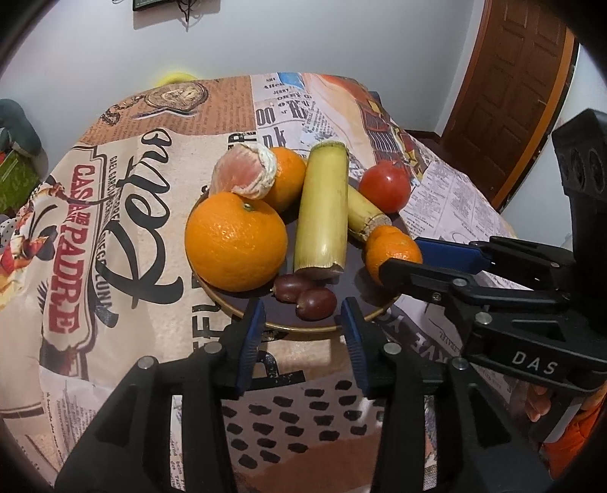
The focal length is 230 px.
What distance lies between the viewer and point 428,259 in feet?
0.474

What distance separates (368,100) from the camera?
43.1cm

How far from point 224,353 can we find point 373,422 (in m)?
0.110

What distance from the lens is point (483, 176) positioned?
146.4 centimetres

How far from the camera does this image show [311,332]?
12.9cm

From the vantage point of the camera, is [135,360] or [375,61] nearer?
[135,360]

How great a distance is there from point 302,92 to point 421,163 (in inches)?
10.18

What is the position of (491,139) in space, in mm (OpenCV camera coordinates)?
(1504, -839, 1268)

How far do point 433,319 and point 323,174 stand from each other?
0.487ft

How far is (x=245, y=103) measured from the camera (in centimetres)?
36.2

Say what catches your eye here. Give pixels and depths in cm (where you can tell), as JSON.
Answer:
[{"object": "wooden door", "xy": [512, 95]}, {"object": "peeled citrus", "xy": [243, 171], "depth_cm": 13.4}, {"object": "red tomato", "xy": [385, 186], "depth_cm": 19.5}]

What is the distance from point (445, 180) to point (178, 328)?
375 mm

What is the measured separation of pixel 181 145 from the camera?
27.3cm

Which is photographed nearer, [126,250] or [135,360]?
[135,360]

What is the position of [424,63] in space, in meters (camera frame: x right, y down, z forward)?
(0.889, -1.338, 1.157)

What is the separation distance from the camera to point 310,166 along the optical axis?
17.7cm

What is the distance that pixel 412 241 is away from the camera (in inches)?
5.55
